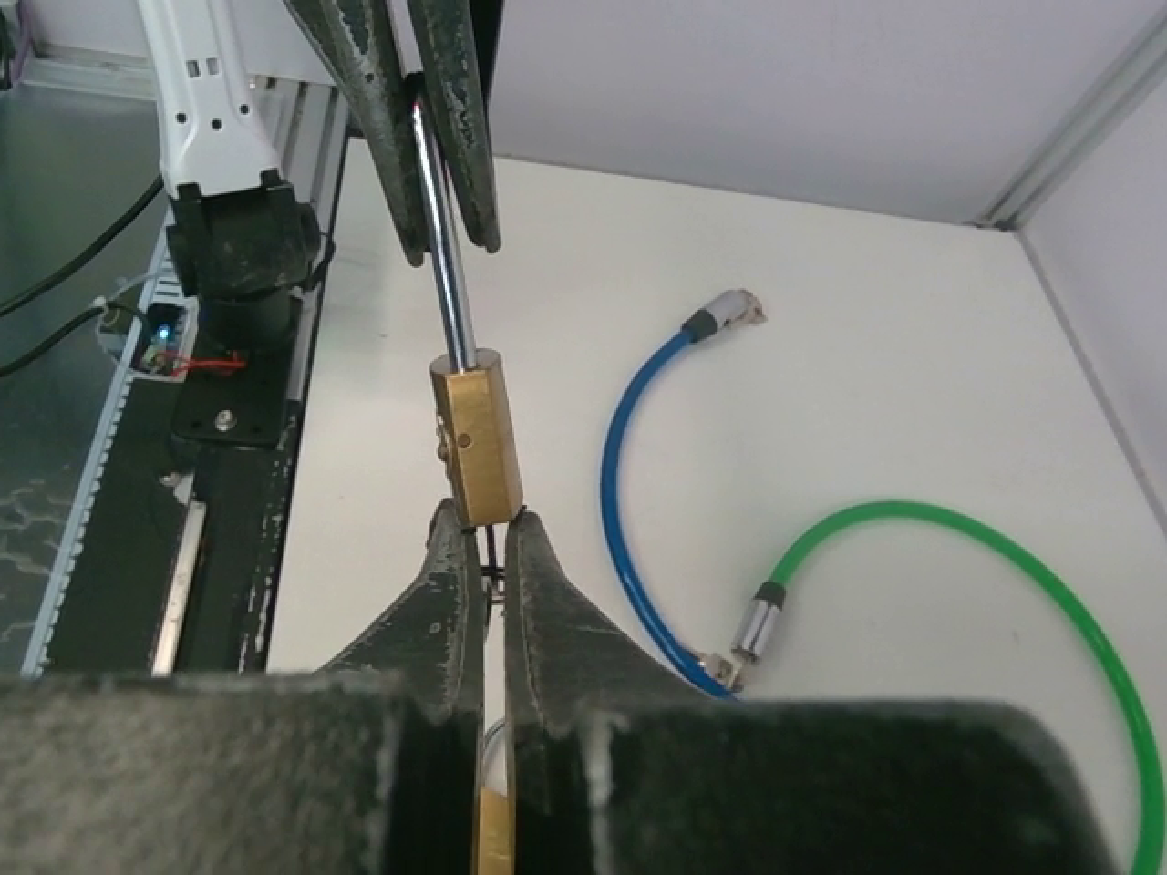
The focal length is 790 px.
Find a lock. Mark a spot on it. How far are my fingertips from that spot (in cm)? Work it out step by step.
Where the fingertips would meet: at (497, 527), depth ≈ 14.9 cm
Lock: at (478, 440), depth ≈ 12.7 cm
Forward = object depth - fingertip depth = 12.7 - 14.9 = -2.2 cm
Right of the fingertips ≈ -0.3 cm
Down from the fingertips ≈ -1.7 cm
Total distance = sqrt(forward^2 + right^2 + down^2) = sqrt((-2.2)^2 + (-0.3)^2 + (-1.7)^2) = 2.8 cm
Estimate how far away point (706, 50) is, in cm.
72.7
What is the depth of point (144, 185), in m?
0.652
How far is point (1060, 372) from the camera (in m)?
0.732
